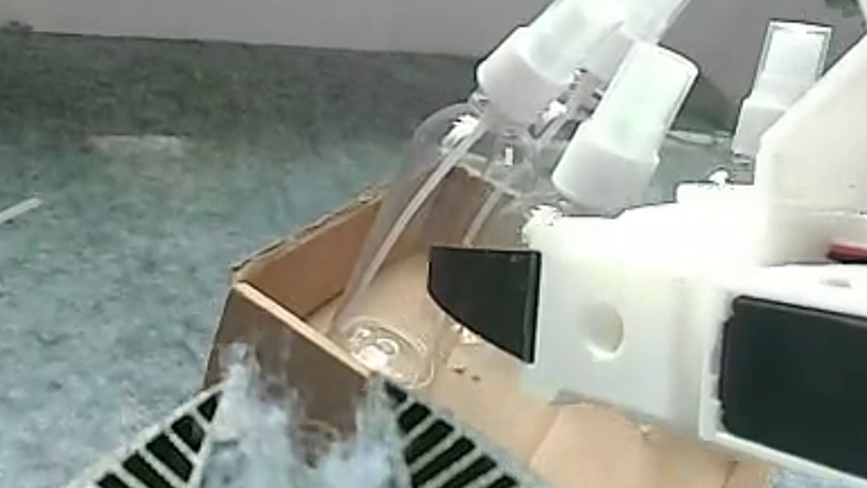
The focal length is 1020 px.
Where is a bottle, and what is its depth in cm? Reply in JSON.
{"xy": [468, 159], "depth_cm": 30.7}
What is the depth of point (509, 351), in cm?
21.8
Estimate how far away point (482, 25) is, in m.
0.626
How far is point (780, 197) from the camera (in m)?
0.192
